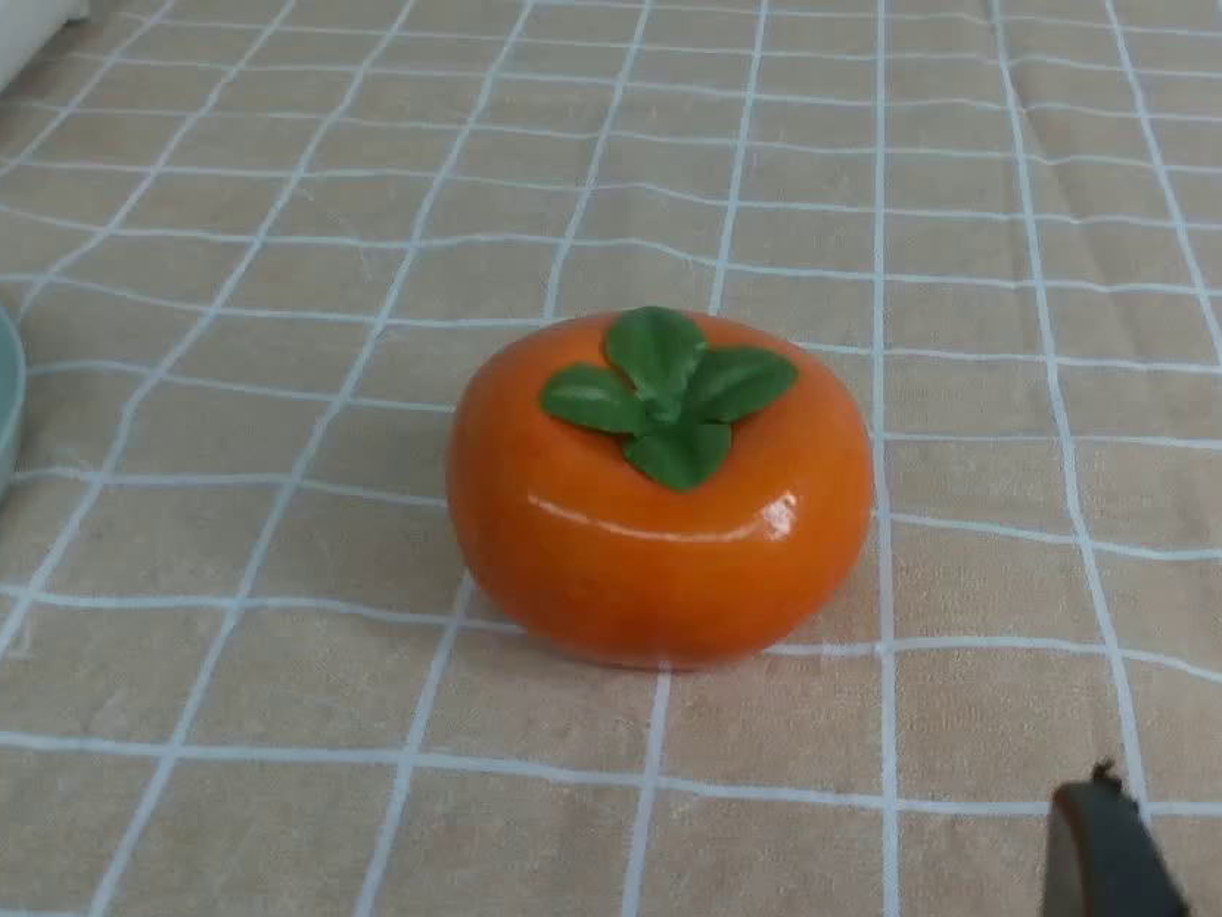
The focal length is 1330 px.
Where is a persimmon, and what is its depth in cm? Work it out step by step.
Position in the image: (664, 481)
Endpoints: (447, 480), (873, 493)
Span in pixels = sqrt((873 - 447)^2 + (493 - 480)^2) = 426 px
Real span ≈ 8.5 cm
Depth = focal length * real span / span in pixels = 1330 * 8.5 / 426 = 26.5 cm
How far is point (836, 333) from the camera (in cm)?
38.5
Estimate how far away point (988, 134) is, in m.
0.477
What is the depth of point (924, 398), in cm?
36.2
